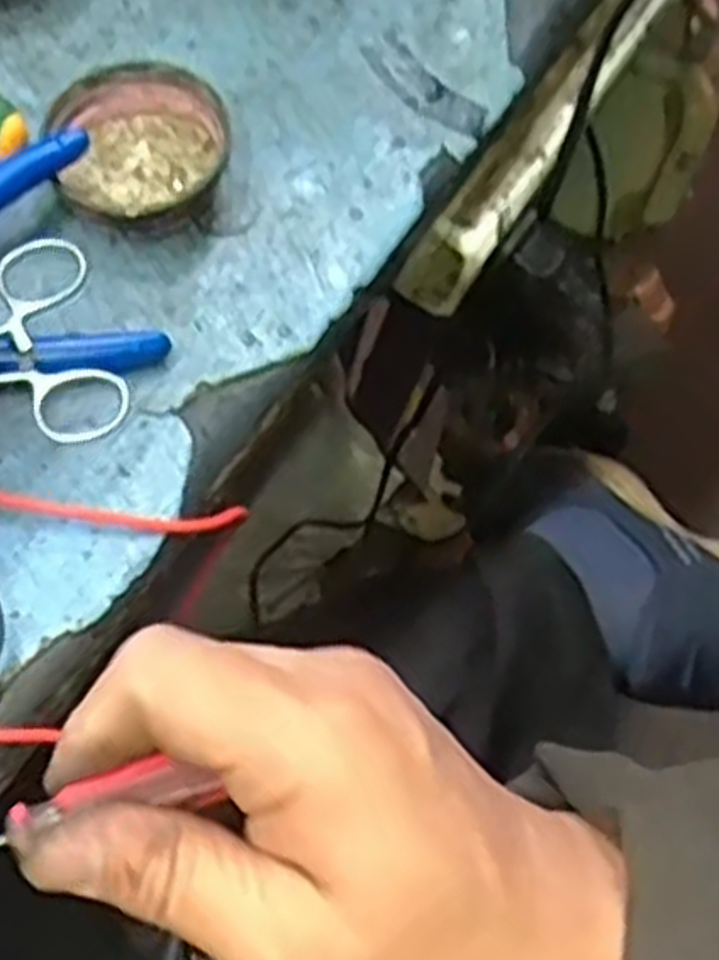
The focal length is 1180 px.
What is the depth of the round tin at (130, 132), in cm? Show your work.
Endpoints: (45, 131), (230, 131)
Real size ≈ 6.3 cm
Size in the image = 230 - 45 = 185 px
Distance = focal length * real size / size in the image = 1180 * 6.3 / 185 = 40.2 cm
